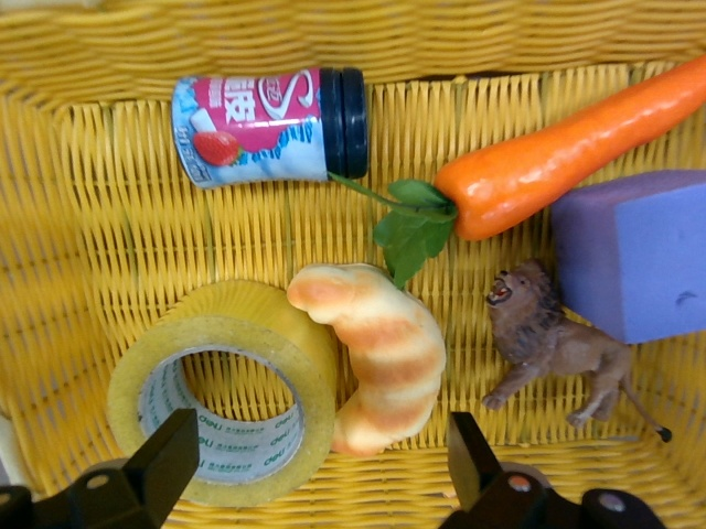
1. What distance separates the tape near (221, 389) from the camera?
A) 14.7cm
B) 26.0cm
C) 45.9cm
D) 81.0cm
B
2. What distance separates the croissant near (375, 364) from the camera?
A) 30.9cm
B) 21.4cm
B
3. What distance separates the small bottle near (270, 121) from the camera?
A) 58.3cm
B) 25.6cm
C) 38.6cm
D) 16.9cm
D
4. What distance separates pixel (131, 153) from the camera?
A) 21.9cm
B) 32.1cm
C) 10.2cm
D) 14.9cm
A
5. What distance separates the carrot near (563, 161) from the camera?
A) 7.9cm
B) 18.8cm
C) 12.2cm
B
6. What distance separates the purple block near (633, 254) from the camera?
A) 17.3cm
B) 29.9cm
A
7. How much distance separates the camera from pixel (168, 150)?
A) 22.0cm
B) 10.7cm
A
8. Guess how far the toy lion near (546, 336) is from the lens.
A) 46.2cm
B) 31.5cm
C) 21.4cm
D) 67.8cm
C
